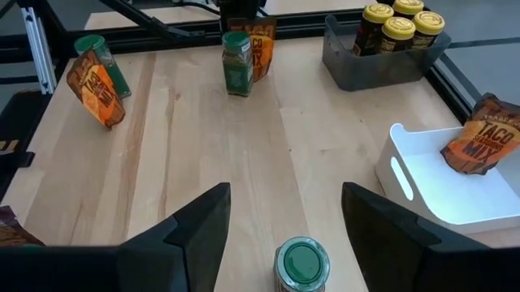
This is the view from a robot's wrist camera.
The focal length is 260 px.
> In this image, is the taco packet at pixel [89, 81] less than 20 cm from the tips of the fingers?
No
> In this image, is the green-lidded jar at pixel [237, 55] less than 60 cm from the tips of the fingers?
Yes
> In this image, is the dark grey tray at pixel [378, 70] less than 20 cm from the tips of the fingers?
No
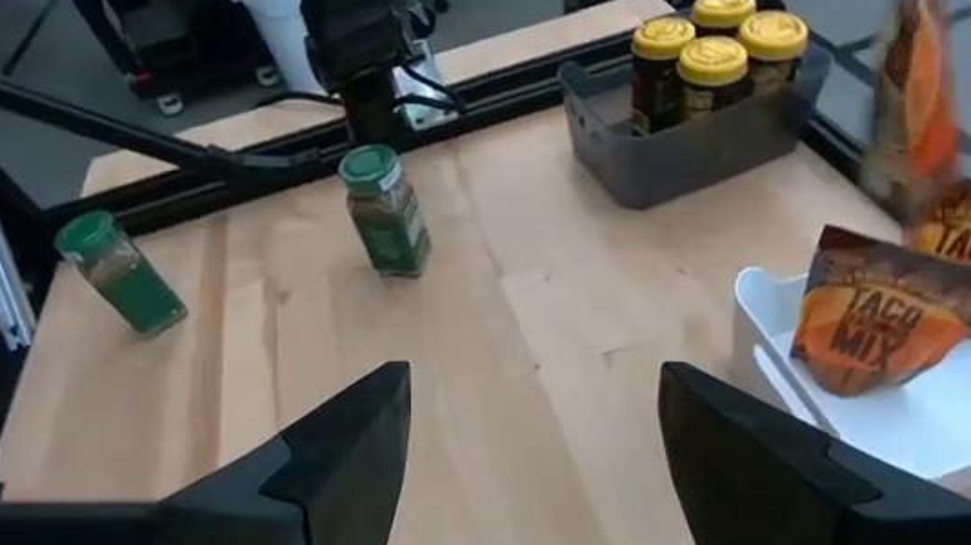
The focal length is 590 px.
> In this image, is the dark grey tray at pixel [655, 168] less than 20 cm from the tips of the fingers?
No
> In this image, is the packet at pixel [899, 304] less than 20 cm from the tips of the fingers?
No
> In this image, is the green-lidded jar at pixel [95, 244] less than 87 cm from the tips of the fingers?
Yes
